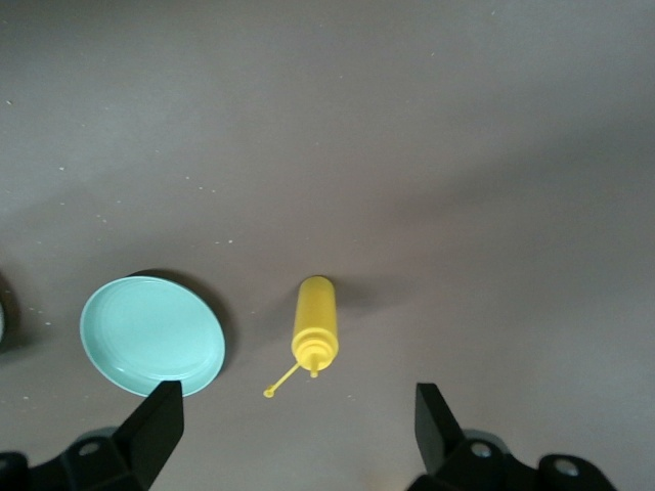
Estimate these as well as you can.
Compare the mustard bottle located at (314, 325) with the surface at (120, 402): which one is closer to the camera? The mustard bottle located at (314, 325).
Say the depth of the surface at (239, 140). Around 47.4cm.
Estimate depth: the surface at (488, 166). Around 47.7cm.
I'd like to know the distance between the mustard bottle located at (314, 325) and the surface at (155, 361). Around 31.0cm.
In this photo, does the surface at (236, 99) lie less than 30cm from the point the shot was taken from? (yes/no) No.
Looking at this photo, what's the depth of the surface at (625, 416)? Around 60.3cm.
